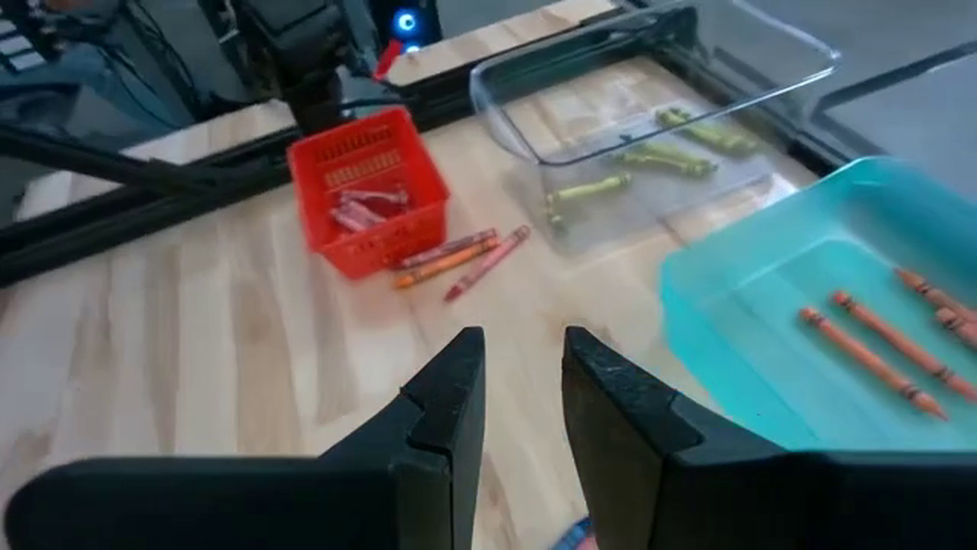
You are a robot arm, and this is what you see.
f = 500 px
Which way, and how far, should the hand shift sideways to be centered on the teal tray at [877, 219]?
264 mm right

Going 460 mm along the direction the fingers point: short of the teal tray still?
no

